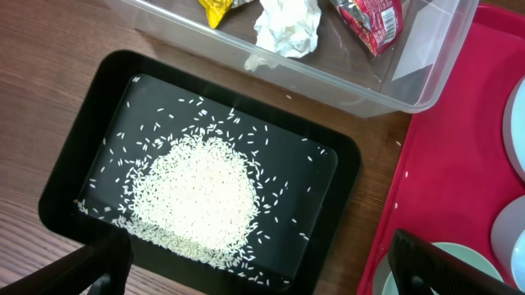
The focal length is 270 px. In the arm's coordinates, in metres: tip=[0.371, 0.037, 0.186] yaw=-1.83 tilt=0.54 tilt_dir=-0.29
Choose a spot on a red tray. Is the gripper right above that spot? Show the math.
Red tray: pixel (456, 183)
Where the gripper would land: (258, 194)
Error right in the image ≈ 0.219 m
Error up in the image ≈ 0.012 m
Image right, in the arm's axes = (cos(yaw), sin(yaw)) = (cos(-1.83), sin(-1.83)) = (-0.256, -0.967)
Image up, in the arm's axes = (-sin(yaw), cos(yaw)) = (0.967, -0.256)
Move = error right × image right + error up × image up = 0.219 × (-0.256, -0.967) + 0.012 × (0.967, -0.256) = (-0.044, -0.215) m
Target = tip + move = (0.371, 0.037) + (-0.044, -0.215) = (0.327, -0.178) m
Distance to move = √((-0.044)² + (-0.215)²) = 0.219 m
Lined up (within 0.02 m)? 0.219 ≥ 0.02, so no
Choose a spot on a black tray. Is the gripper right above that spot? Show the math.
Black tray: pixel (134, 79)
Where the gripper would land: (258, 194)
Error right in the image ≈ -0.136 m
Error up in the image ≈ 0.123 m
Image right, in the arm's axes = (cos(yaw), sin(yaw)) = (cos(-1.83), sin(-1.83)) = (-0.256, -0.967)
Image up, in the arm's axes = (-sin(yaw), cos(yaw)) = (0.967, -0.256)
Move = error right × image right + error up × image up = -0.136 × (-0.256, -0.967) + 0.123 × (0.967, -0.256) = (0.154, 0.100) m
Target = tip + move = (0.371, 0.037) + (0.154, 0.100) = (0.525, 0.137) m
Distance to move = √(0.154² + 0.100²) = 0.184 m
Lined up (within 0.02 m)? 0.184 ≥ 0.02, so no
